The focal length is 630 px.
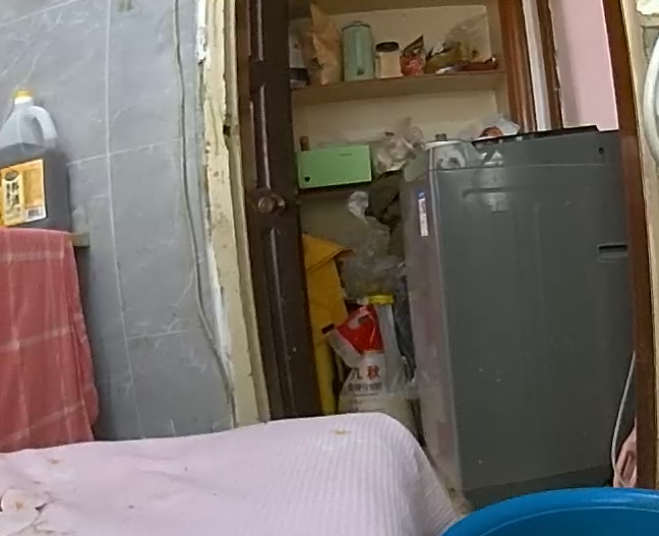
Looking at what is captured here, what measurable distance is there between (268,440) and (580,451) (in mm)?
1060

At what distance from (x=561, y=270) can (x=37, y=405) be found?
1053 millimetres

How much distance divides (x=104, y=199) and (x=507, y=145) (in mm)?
819

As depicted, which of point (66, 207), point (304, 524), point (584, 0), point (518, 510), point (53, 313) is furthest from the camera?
point (584, 0)

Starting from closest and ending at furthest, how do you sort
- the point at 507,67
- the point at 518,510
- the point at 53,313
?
the point at 518,510 < the point at 53,313 < the point at 507,67

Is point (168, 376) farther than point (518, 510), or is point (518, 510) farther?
point (168, 376)

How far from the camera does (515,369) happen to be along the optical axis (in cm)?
129.5

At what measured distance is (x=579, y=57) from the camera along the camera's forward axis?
1714 mm

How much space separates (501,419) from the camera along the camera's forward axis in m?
1.301

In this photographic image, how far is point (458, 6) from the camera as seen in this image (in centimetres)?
225.5

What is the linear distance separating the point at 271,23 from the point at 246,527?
5.684 feet

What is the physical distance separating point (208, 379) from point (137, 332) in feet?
0.460

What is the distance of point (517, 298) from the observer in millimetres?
1292

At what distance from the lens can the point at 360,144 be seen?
7.031ft

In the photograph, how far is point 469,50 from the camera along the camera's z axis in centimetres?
222.8

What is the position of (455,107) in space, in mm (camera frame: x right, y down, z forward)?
(441, -605, 2246)

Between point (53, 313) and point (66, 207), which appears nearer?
point (53, 313)

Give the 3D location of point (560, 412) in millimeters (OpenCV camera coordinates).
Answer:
(510, 316, 1294)

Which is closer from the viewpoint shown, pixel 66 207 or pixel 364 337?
pixel 66 207

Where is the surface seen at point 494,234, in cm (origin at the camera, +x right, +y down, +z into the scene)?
(34.5, -7.5, 129.2)

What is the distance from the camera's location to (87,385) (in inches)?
35.32

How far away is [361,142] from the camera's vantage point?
2243 mm

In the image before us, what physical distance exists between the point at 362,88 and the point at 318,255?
72.4cm
